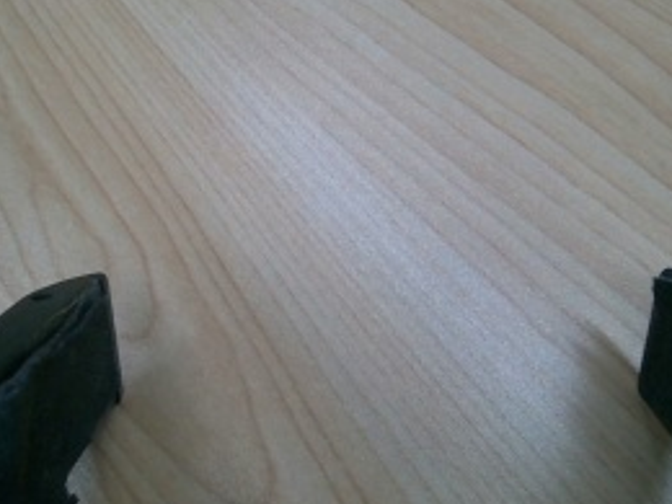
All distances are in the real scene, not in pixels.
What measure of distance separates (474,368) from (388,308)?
0.02 meters

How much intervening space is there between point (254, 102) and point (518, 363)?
0.256ft

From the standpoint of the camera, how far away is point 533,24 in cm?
13.9

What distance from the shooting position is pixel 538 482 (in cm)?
9.0

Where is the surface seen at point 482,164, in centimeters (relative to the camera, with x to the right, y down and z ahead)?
(3.1, -1.9, 11.9)

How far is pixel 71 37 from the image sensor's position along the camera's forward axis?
135mm

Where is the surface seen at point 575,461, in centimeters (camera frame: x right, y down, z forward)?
(3.9, 3.4, 9.2)

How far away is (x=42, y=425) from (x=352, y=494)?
0.05m

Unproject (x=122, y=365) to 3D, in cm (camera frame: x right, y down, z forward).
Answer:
(-3.8, 2.0, 9.9)

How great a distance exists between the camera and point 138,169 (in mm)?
117

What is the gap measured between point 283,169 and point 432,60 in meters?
0.05

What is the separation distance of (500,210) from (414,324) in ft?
0.10

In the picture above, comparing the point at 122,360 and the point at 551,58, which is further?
the point at 551,58

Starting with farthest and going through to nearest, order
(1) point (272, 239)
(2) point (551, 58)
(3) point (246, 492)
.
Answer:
1. (2) point (551, 58)
2. (1) point (272, 239)
3. (3) point (246, 492)

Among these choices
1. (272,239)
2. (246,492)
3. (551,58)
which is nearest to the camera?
(246,492)

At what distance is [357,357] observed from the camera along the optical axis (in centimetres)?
9.9

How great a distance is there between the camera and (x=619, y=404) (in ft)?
0.32

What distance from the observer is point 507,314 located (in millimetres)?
103

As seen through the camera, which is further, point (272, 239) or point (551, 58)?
point (551, 58)

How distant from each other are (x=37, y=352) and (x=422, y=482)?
0.199 ft

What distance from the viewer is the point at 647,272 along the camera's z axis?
0.353ft

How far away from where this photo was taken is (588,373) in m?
0.10
